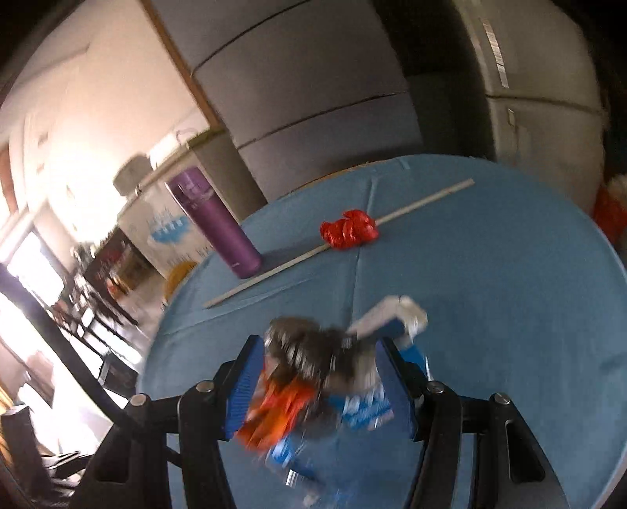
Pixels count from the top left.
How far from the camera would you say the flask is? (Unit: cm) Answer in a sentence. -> Relative to the camera, the flask sits at a depth of 41cm.
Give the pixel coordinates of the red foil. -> 349,233
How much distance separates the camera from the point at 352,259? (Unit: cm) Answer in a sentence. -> The distance from the camera to the point at 352,259 is 41cm.
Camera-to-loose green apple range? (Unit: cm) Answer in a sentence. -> I can't answer that: there isn't a loose green apple in the photo.
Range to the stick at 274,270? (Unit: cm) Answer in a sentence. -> From the viewpoint of this photo, the stick at 274,270 is 47cm away.
